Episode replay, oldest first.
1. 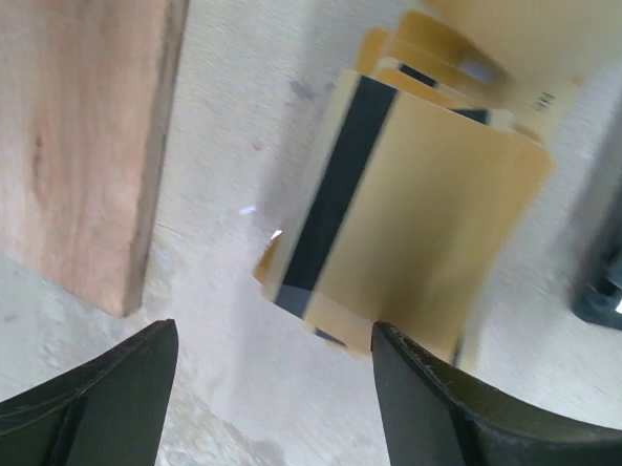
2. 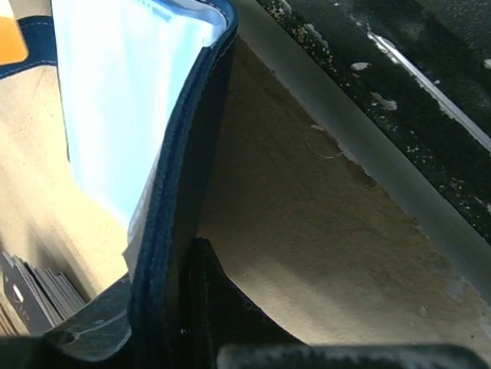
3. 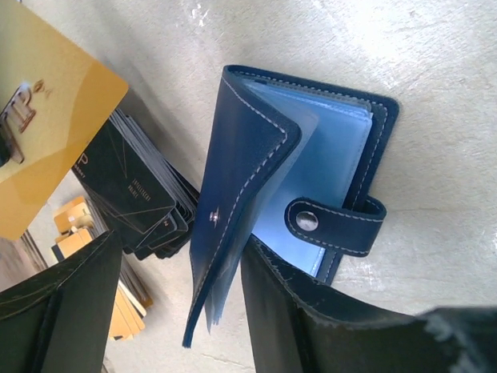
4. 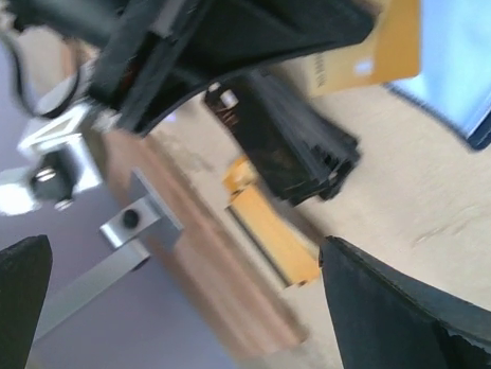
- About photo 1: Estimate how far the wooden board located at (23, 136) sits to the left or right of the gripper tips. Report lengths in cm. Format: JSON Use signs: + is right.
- {"right_cm": -11.9}
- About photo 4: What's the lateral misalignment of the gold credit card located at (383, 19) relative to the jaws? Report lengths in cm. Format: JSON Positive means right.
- {"right_cm": 9.1}
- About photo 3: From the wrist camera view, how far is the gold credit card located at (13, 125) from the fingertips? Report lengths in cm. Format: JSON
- {"result_cm": 7.9}
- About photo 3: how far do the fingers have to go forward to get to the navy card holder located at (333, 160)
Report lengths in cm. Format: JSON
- {"result_cm": 2.6}
